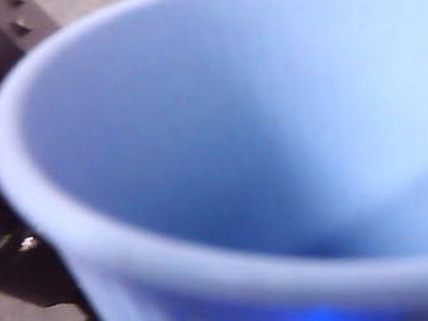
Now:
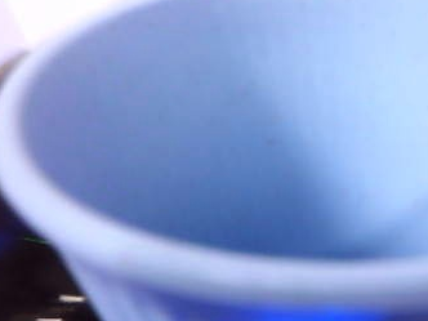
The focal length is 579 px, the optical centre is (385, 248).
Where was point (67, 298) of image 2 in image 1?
hidden
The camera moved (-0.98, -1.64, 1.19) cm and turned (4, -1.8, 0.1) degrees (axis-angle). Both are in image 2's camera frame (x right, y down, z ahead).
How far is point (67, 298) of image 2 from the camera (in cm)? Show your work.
Match in image 1: hidden, so can't triangulate
Depth by eye ≈ 25.0 cm
